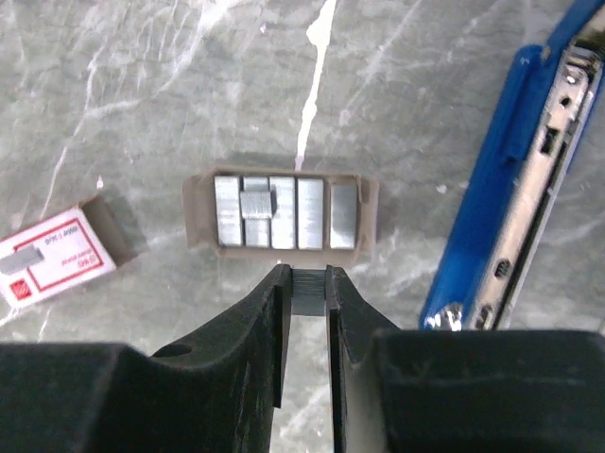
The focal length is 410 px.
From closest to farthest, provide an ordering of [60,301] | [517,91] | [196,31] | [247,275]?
[517,91] → [196,31] → [247,275] → [60,301]

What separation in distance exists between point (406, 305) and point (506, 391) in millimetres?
187

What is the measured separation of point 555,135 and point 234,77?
141 mm

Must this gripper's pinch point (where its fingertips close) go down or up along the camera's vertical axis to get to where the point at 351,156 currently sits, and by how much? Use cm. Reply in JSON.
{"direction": "up", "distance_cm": 5.2}

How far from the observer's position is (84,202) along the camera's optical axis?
0.692 feet

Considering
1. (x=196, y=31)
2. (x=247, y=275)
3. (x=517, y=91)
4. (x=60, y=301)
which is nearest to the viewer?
(x=517, y=91)

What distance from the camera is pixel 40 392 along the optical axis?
33 mm

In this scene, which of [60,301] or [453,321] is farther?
[60,301]

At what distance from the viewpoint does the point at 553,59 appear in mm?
147

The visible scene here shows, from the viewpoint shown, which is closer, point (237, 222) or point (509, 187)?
point (509, 187)

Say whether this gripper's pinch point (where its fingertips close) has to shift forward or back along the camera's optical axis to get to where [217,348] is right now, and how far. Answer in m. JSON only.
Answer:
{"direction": "back", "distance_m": 0.073}

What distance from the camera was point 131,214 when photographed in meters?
0.221

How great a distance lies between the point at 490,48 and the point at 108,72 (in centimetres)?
17.9

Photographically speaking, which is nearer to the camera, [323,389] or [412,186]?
[412,186]

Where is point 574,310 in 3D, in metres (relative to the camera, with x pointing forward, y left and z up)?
(0.199, -0.137, -0.043)

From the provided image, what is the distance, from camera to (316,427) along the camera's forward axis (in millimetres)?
240

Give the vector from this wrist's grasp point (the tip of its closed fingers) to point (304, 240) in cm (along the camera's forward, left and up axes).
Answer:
(5.6, 0.1, 1.1)

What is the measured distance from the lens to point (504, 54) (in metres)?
0.173

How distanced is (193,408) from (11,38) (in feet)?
0.756

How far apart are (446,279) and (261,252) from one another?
9.4 cm

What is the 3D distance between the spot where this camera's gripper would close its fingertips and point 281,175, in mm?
69

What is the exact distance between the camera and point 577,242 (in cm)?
19.0

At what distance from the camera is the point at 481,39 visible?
17.3cm

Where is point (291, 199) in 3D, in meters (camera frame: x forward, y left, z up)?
(0.200, 0.005, 0.013)

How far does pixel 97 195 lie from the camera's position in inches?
8.64

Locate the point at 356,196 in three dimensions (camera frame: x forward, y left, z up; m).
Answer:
(0.198, -0.027, 0.014)

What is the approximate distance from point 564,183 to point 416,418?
0.194 metres
